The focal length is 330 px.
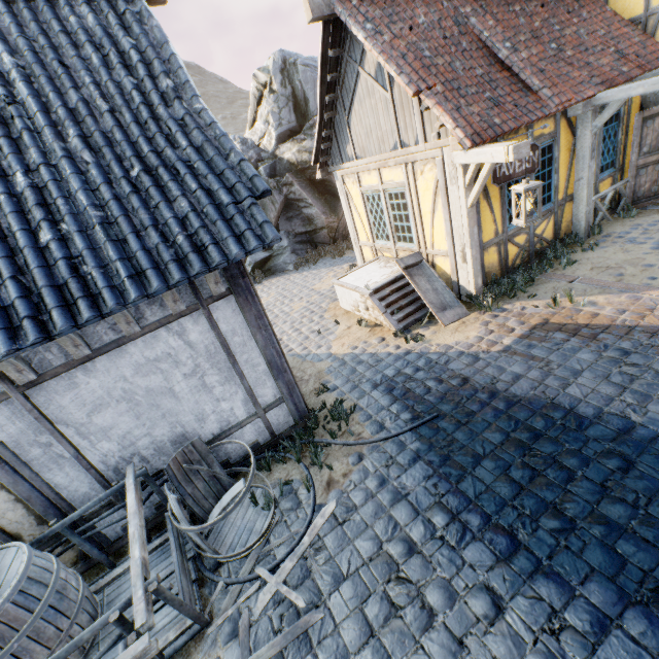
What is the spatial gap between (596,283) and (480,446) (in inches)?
173

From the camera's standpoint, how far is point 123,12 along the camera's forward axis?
12.3 feet

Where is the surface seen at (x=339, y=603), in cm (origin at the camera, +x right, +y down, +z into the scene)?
(9, 255, 306)

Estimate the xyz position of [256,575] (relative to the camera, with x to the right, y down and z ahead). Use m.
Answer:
(-0.76, 2.56, 3.44)

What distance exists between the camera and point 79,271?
2.78 m

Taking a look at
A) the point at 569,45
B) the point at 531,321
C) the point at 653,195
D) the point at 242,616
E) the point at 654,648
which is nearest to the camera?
the point at 654,648

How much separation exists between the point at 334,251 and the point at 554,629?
11569 mm

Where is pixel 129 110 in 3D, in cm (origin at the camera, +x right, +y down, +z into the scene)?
(-204, -223, 336)

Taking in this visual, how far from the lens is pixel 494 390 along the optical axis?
4668 millimetres

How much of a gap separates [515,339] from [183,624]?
570 centimetres

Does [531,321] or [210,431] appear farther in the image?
[531,321]

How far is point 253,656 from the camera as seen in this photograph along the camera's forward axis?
288 cm

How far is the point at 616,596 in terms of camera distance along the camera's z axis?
256cm

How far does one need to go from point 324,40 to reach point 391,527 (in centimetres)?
814

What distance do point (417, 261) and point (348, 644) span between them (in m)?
6.37

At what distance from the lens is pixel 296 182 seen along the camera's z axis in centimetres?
1260

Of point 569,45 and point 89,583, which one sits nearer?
point 89,583

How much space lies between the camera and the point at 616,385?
4.15 metres

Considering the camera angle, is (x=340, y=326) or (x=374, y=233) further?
(x=374, y=233)

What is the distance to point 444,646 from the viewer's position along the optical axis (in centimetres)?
261

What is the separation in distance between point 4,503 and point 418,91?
7686 mm

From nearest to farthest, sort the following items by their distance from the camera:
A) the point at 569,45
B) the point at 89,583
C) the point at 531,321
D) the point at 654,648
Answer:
the point at 654,648
the point at 89,583
the point at 531,321
the point at 569,45

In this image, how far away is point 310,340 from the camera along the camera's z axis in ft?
24.8
